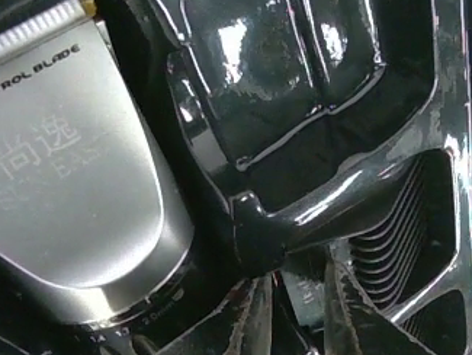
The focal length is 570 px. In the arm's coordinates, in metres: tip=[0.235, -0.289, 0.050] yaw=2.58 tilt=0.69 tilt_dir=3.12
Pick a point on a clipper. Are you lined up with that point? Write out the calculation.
Clipper: at (48, 195)
Going straight down, the gripper lands at: (296, 276)
Error right in the picture ≈ -0.053 m
Error up in the picture ≈ 0.043 m
Picture right, in the arm's axes = (cos(yaw), sin(yaw)) = (cos(2.58), sin(2.58)) = (-0.846, 0.533)
Picture up, in the arm's axes = (-sin(yaw), cos(yaw)) = (-0.533, -0.846)
Move = error right × picture right + error up × picture up = -0.053 × (-0.846, 0.533) + 0.043 × (-0.533, -0.846) = (0.022, -0.065) m
New position = tip + move = (0.235, -0.289) + (0.022, -0.065) = (0.257, -0.354) m
Distance to move = √(0.022² + (-0.065)²) = 0.069 m
Lined up (within 0.02 m)? 0.069 ≥ 0.02, so no
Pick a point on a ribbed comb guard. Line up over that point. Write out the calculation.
Ribbed comb guard: at (394, 242)
Going straight down, the gripper lands at: (296, 276)
Error right in the picture ≈ 0.027 m
Error up in the picture ≈ 0.004 m
Picture right, in the arm's axes = (cos(yaw), sin(yaw)) = (cos(2.58), sin(2.58)) = (-0.846, 0.533)
Picture up, in the arm's axes = (-sin(yaw), cos(yaw)) = (-0.533, -0.846)
Move = error right × picture right + error up × picture up = 0.027 × (-0.846, 0.533) + 0.004 × (-0.533, -0.846) = (-0.025, 0.011) m
New position = tip + move = (0.235, -0.289) + (-0.025, 0.011) = (0.210, -0.278) m
Distance to move = √((-0.025)² + 0.011²) = 0.027 m
Lined up to begin with (within 0.02 m)? 0.027 ≥ 0.02, so no
